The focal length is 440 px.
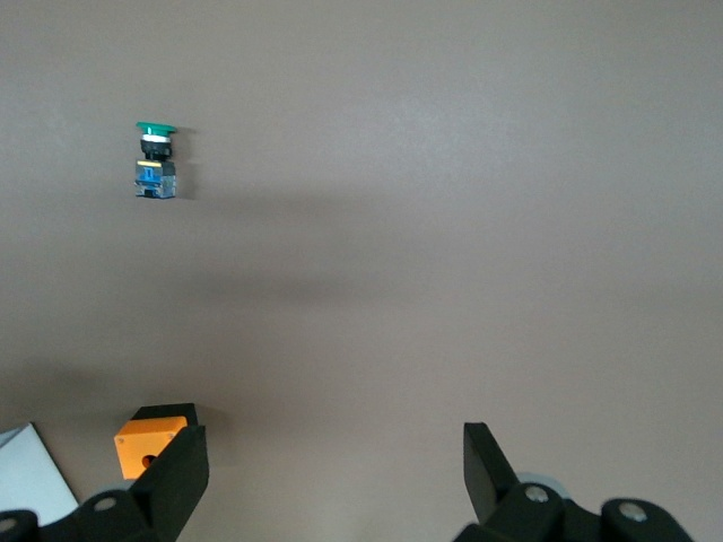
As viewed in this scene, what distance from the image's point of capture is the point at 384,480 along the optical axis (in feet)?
1.949

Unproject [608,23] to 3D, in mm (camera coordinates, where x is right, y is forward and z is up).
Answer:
(262, 464, 268)

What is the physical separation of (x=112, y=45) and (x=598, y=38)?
1.707 ft

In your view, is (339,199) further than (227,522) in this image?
No

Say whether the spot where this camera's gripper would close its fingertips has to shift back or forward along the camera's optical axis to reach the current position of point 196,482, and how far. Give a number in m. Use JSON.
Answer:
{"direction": "back", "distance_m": 0.023}

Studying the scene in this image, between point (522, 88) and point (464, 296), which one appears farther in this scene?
point (464, 296)

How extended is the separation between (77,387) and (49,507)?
0.495 ft

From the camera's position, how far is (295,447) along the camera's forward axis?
0.579m

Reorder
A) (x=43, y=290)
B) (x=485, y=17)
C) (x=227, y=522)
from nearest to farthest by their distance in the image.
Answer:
1. (x=485, y=17)
2. (x=43, y=290)
3. (x=227, y=522)

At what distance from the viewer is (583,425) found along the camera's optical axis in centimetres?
57.9

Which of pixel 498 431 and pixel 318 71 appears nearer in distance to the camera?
pixel 318 71

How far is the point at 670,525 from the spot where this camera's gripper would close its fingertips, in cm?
10.5

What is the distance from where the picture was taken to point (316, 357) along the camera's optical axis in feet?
1.800

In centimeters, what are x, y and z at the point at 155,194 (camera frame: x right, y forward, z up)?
(-22.4, 46.8, 8.4)

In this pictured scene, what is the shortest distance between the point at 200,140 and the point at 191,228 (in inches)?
3.95

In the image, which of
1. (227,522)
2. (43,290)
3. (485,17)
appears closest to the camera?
(485,17)

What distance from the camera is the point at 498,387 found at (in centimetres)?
56.4

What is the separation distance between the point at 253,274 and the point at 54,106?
28.1 centimetres

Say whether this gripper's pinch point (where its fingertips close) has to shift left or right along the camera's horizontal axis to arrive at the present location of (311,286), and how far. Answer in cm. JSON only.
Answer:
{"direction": "left", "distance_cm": 5.3}

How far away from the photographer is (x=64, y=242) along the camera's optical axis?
507 mm

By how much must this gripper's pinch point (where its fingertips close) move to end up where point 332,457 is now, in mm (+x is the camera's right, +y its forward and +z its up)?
(-31, 420, -188)

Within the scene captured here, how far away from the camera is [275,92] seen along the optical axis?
0.474 meters

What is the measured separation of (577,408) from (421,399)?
0.208 m

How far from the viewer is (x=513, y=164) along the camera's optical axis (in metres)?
0.497

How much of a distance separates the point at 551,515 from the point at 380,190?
1.417 feet

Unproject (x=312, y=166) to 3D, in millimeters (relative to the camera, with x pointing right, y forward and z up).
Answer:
(-58, 494, 120)

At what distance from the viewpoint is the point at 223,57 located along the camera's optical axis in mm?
465
